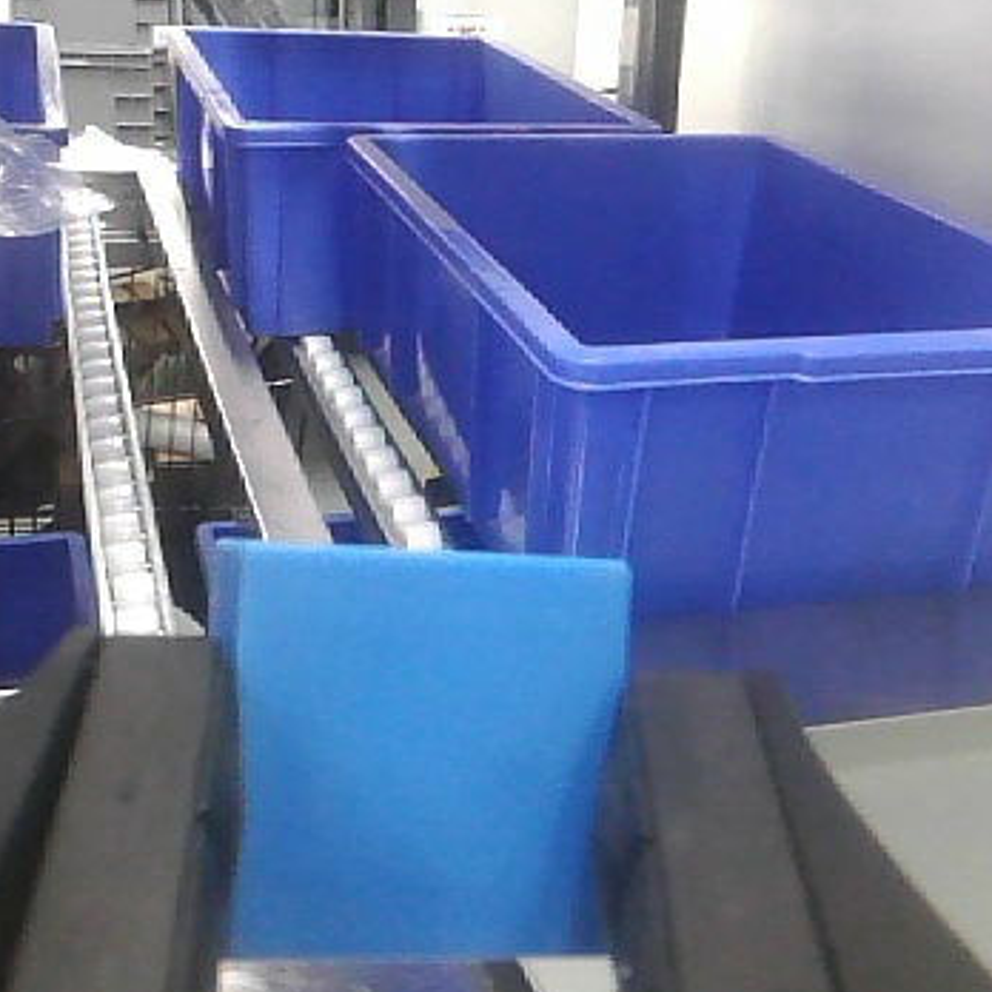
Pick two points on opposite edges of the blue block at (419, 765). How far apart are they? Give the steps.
Physical size ≈ 3.5 cm
Edges: (419, 551), (419, 959)
Apparent size = 959 - 551 = 408 px
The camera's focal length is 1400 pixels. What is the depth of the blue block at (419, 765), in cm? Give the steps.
Distance = focal length * physical size / apparent size = 1400 * 3.5 / 408 = 12.0 cm
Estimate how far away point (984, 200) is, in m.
0.95
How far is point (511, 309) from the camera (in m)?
0.67
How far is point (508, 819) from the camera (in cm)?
11.7
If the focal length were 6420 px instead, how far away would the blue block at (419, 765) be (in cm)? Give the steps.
Distance = focal length * physical size / apparent size = 6420 * 3.5 / 408 = 55.1 cm
